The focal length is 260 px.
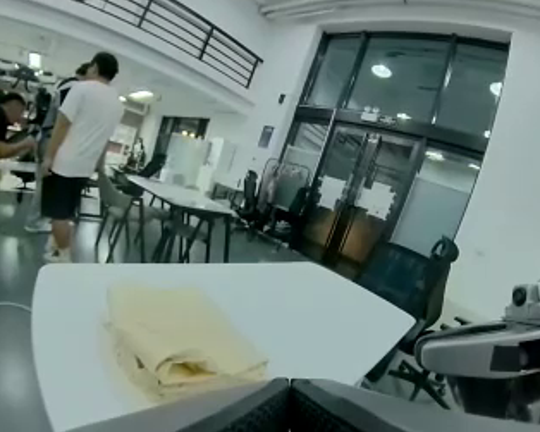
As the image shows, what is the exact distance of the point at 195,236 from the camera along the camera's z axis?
2.20m

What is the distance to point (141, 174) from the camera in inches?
145.13

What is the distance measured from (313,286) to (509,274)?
3244mm

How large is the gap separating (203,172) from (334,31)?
4.13 meters

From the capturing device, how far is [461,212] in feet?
10.73

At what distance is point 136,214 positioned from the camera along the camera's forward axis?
2.30 meters

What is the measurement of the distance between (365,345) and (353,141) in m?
4.31

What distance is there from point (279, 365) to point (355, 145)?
446.8 centimetres

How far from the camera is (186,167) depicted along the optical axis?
6.30 metres

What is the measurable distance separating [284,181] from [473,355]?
4807 millimetres

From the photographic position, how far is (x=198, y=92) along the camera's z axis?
16.442 feet

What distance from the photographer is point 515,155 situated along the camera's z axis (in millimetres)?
2581

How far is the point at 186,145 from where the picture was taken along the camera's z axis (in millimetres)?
6413

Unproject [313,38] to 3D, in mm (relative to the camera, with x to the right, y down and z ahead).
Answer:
(845, -3683, 4903)

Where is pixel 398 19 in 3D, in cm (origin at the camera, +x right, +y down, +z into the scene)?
(214.3, -350.7, 377.4)

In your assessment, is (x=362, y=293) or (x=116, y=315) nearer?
(x=116, y=315)

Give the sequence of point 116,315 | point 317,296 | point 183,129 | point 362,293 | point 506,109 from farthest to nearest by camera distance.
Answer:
point 183,129, point 506,109, point 362,293, point 317,296, point 116,315

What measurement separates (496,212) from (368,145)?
88.93 inches

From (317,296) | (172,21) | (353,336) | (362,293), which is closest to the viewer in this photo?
(353,336)

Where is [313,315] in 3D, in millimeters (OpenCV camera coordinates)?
(127, 291, 715)

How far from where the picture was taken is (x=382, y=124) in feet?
13.30
